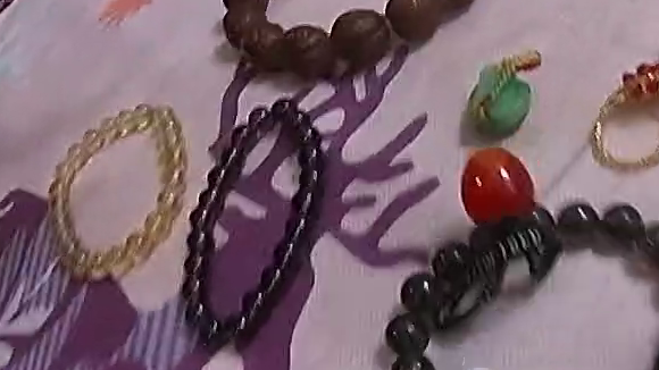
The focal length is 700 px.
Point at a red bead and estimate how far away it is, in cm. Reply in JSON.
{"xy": [495, 182], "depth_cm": 14.0}
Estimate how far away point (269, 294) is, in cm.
16.4
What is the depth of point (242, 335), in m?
0.16
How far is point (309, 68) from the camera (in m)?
0.20
